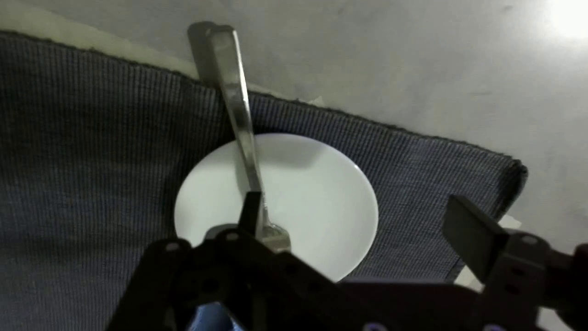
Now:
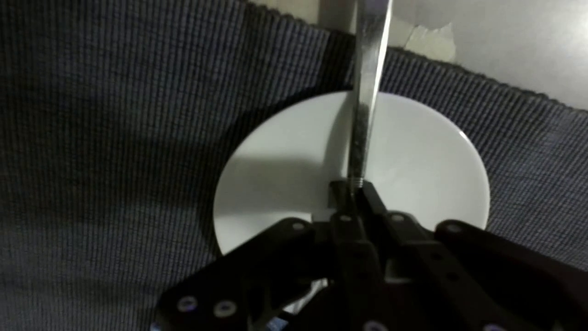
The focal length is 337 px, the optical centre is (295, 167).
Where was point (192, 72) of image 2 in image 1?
[146, 124]
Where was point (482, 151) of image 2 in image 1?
[368, 169]
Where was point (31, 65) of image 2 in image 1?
[25, 124]
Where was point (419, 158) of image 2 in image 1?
[320, 177]
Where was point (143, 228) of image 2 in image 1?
[121, 236]
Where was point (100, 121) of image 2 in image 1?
[81, 161]
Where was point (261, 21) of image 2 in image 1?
[192, 90]
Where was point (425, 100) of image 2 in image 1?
[321, 135]
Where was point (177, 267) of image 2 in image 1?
hidden
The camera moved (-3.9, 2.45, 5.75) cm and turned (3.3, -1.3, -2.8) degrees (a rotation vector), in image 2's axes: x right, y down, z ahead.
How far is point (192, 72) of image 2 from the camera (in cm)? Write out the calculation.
Match in image 1: (146, 124)
Lens distortion: small
Without the rotation = (146, 124) rotated by (-3.3, 1.3, 2.8) degrees = (158, 137)
Shift in y = 137 - 72 = 65 px
Pixels from centre = 137 - 167 = -30 px
Depth = (focal length * move down - pixels from centre * move ahead) / shift = (337 * 2.45 - (-30) * 5.75) / 65 = (825.65 - (-172.5)) / 65 = 998.15 / 65 = 15.4 cm
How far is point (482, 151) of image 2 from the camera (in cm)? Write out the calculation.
Match in image 1: (368, 169)
Lens distortion: small
Without the rotation = (368, 169) rotated by (-3.3, 1.3, 2.8) degrees = (376, 192)
Shift in x = 376 - 482 = -106 px
Pixels from centre = 376 - 295 = 81 px
Depth = (focal length * move right - pixels from centre * move ahead) / shift = (337 * (-3.9) - 81 * 5.75) / (-106) = (-1314.3 - 465.75) / (-106) = -1780.05 / (-106) = 16.8 cm
